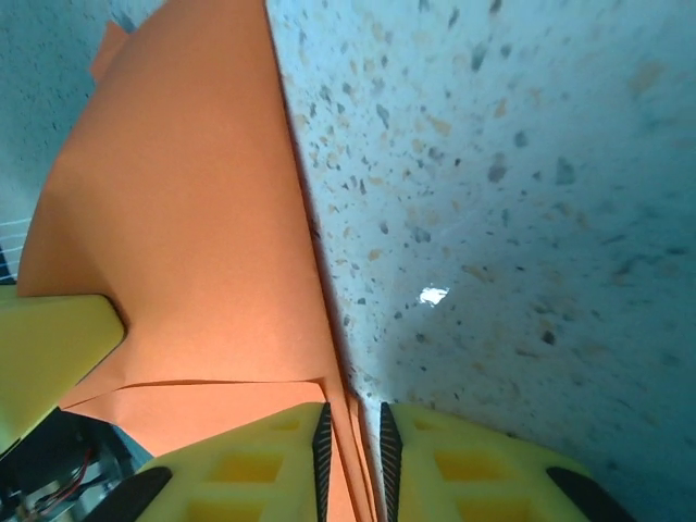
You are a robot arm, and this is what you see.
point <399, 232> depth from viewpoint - 8.2 centimeters
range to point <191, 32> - 9.1 centimeters
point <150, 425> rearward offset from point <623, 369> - 7.9 centimeters
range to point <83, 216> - 11.5 centimeters
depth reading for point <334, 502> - 11.9 centimeters
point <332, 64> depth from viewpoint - 8.1 centimeters
